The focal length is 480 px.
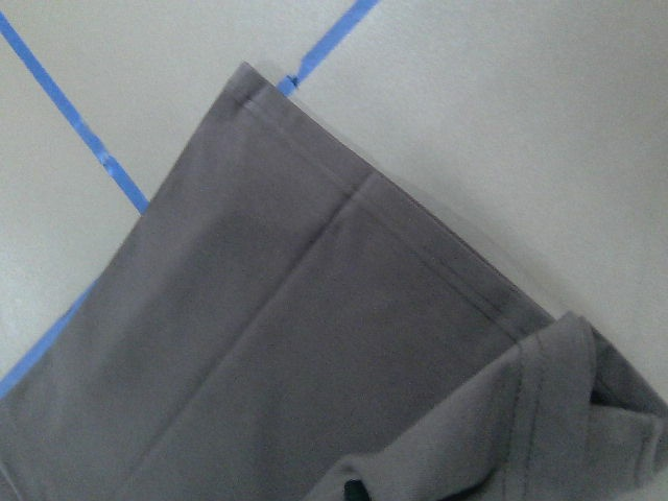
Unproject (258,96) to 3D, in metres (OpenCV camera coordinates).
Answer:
(-0.046, -0.091, 0.288)

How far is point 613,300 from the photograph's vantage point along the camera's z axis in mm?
238

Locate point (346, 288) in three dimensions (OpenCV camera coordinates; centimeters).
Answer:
(0.6, 2.2, 27.2)

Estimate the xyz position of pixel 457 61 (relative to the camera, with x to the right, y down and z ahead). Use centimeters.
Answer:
(6.6, -10.1, 25.9)

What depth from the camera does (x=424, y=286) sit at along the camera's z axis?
25.9cm

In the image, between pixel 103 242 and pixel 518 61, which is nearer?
pixel 518 61

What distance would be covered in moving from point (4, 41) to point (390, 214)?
314 millimetres

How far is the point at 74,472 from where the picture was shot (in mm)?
327

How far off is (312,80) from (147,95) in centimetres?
11.3

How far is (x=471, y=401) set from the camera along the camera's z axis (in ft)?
0.701

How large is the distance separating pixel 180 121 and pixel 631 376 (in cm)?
29.0

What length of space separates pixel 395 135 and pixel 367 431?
16.6cm

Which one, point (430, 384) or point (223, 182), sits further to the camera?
point (223, 182)

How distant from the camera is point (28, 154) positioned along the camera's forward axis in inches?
13.41

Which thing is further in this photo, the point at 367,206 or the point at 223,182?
the point at 223,182

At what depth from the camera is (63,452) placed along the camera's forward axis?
0.329 m

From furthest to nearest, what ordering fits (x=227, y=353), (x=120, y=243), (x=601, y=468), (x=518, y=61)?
(x=120, y=243) > (x=227, y=353) > (x=518, y=61) > (x=601, y=468)

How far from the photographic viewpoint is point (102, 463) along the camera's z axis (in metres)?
0.321

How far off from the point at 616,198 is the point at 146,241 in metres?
0.272

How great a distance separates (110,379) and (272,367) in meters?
0.118

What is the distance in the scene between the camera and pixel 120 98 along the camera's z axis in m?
0.319

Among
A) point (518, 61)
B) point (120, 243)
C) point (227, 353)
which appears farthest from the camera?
point (120, 243)

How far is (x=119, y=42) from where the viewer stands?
1.051ft
